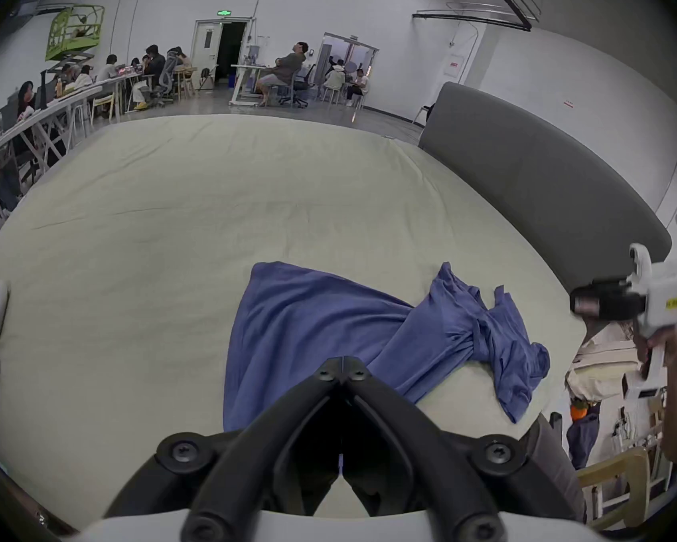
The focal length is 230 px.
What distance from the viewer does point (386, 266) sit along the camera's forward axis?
0.414 m

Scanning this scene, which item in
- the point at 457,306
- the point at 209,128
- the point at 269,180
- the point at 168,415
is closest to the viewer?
the point at 168,415

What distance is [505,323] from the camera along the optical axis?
0.350 meters

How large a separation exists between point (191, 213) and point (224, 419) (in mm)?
363

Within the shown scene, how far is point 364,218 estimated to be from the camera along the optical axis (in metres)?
0.503

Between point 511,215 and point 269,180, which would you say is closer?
point 269,180

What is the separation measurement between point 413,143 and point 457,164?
367.4cm

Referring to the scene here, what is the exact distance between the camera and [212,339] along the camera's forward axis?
244 mm

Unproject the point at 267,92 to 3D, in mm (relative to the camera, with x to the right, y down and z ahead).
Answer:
(-1231, -3057, 2986)

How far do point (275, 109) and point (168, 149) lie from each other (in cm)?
374.2

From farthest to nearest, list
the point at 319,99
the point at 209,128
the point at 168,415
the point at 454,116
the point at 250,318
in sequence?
the point at 319,99 > the point at 454,116 > the point at 209,128 > the point at 250,318 > the point at 168,415

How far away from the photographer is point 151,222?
327 mm

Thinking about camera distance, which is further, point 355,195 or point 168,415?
point 355,195

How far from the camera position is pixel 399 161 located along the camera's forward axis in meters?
0.902

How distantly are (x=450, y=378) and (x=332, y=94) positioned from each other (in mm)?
6889

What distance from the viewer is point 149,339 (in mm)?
213

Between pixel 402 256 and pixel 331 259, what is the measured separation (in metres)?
0.153

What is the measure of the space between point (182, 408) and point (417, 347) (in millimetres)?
308

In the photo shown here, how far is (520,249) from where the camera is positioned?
0.672 m

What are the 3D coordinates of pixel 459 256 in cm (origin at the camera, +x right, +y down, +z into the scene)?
(29.8, -3.2, 50.9)

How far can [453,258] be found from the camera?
494mm

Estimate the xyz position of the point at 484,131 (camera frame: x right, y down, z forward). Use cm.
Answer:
(74.2, -69.9, 85.0)
